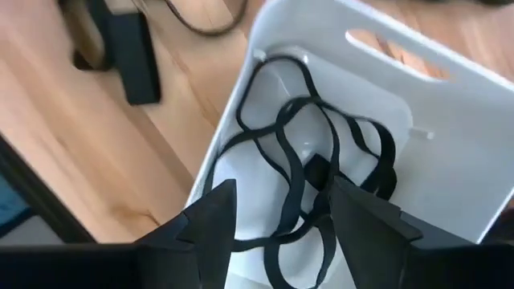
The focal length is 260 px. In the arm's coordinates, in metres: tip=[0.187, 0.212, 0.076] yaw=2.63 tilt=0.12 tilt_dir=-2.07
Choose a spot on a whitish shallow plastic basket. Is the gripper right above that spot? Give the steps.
Whitish shallow plastic basket: at (461, 143)
Where the gripper would land: (276, 143)
Gap right in the picture ≈ 0.104 m
Gap up in the picture ≈ 0.009 m
Picture right, in the arm's axes = (cos(yaw), sin(yaw)) = (cos(2.63), sin(2.63)) = (-0.872, 0.490)
Picture up, in the arm's axes = (-sin(yaw), cos(yaw)) = (-0.490, -0.872)
Move = gap right · picture right + gap up · picture up = 0.104 · (-0.872, 0.490) + 0.009 · (-0.490, -0.872) = (-0.095, 0.043) m
Target = tip + move = (0.187, 0.212) + (-0.095, 0.043) = (0.092, 0.255) m
Distance to move = √((-0.095)² + 0.043²) = 0.104 m
Lined up (within 0.02 m)? 0.104 ≥ 0.02, so no
